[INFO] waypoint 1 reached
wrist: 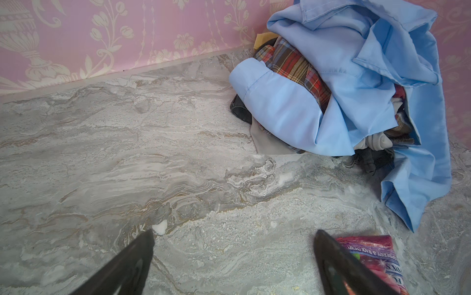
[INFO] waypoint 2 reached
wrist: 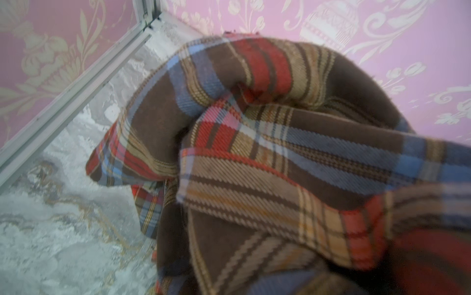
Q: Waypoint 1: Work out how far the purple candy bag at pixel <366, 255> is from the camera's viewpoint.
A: 24.7 cm.
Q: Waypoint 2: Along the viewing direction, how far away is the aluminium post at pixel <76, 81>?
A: 28.0 cm.
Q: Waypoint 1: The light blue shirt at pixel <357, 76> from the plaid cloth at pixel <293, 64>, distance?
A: 10.3 cm.
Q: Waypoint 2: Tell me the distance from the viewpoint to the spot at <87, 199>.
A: 19.6 cm.
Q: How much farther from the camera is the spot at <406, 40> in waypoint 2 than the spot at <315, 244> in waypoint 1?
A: 15.2 cm.
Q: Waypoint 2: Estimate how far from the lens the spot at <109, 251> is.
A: 18.8 cm.
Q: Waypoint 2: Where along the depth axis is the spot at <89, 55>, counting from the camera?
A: 28.4 cm.
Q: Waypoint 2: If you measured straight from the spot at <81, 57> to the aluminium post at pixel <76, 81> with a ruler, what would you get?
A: 3.9 cm.
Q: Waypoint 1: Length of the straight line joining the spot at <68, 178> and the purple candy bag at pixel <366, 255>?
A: 47.0 cm.
